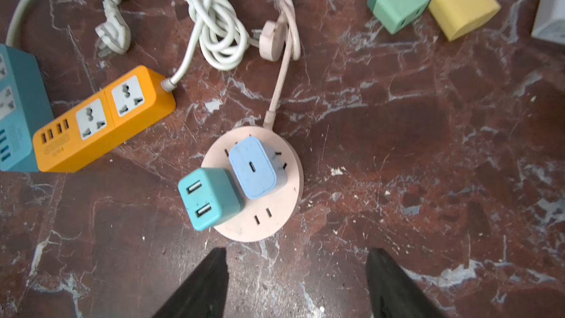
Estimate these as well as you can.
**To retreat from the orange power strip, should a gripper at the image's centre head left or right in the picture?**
right

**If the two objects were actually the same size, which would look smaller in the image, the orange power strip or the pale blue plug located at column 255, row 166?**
the orange power strip

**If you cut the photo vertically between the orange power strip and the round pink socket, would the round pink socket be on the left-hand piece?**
no

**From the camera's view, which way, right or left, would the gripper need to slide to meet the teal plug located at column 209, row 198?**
left

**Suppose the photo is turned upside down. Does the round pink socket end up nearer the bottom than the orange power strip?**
no

